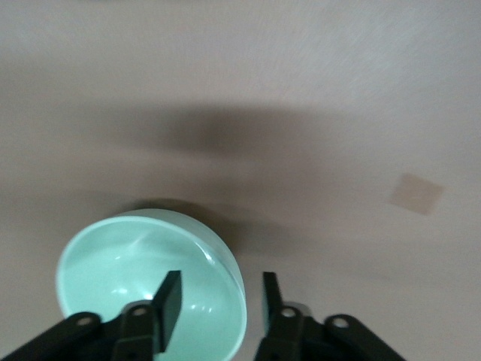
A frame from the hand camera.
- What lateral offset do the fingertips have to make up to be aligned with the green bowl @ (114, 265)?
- That's 9.3 centimetres left.
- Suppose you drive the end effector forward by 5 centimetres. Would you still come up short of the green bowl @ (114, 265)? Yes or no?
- yes
